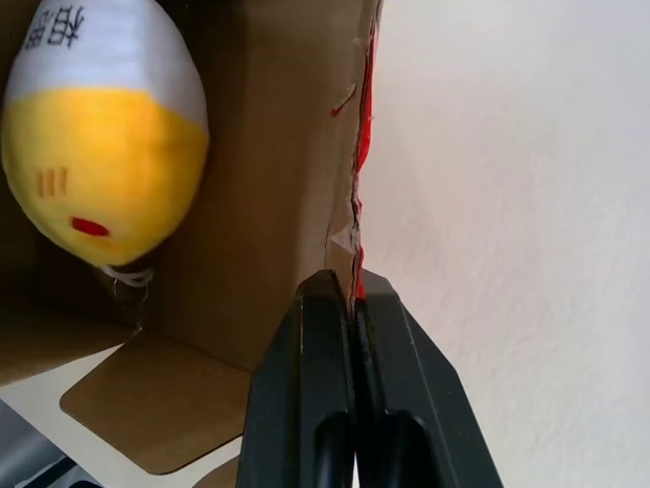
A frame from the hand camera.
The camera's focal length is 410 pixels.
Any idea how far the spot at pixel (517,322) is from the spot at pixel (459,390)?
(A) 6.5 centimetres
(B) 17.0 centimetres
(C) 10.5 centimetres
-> (C)
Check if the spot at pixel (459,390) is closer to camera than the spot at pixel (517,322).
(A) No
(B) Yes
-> (B)
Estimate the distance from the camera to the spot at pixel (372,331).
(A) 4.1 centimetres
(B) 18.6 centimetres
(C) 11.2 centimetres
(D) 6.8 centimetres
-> (D)
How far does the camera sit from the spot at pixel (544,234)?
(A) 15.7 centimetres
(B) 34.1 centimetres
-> (A)
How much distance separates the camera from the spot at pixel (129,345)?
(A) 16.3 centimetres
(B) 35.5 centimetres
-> (A)
